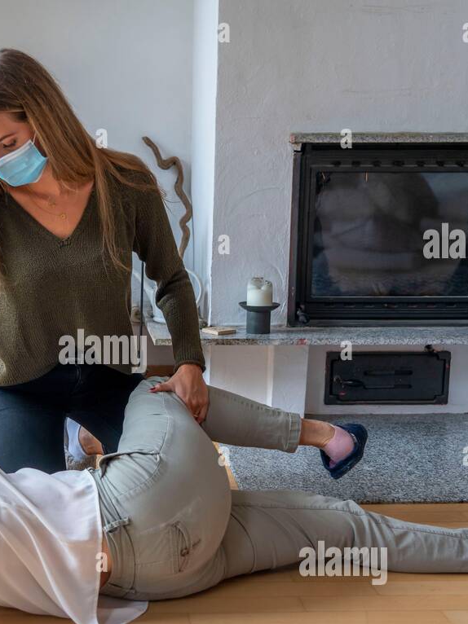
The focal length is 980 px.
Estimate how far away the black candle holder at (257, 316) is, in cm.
321.9
